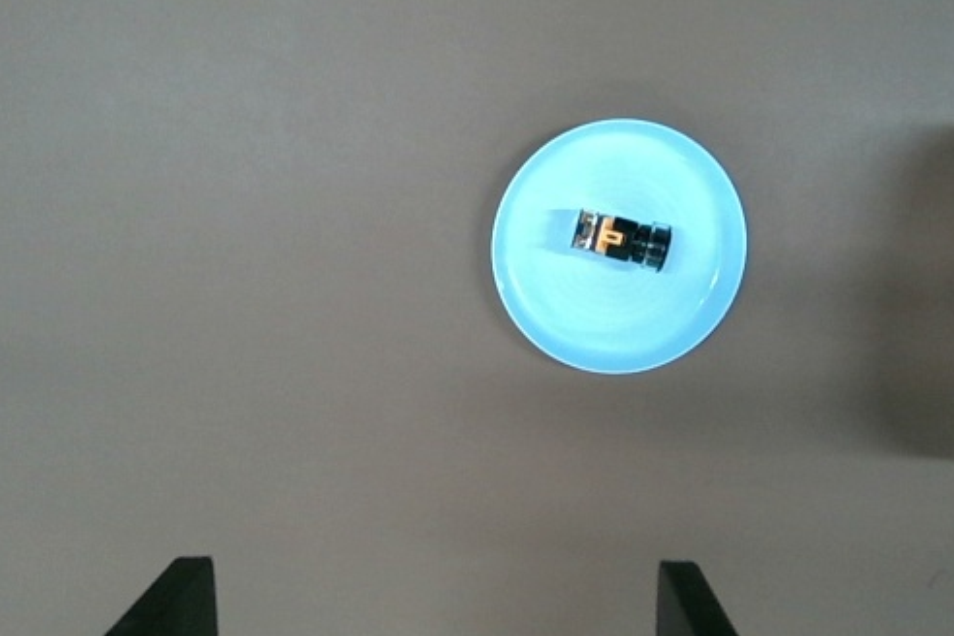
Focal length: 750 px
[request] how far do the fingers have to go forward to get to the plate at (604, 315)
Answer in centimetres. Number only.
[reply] 41.0
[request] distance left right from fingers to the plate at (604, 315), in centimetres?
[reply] right: 10.1
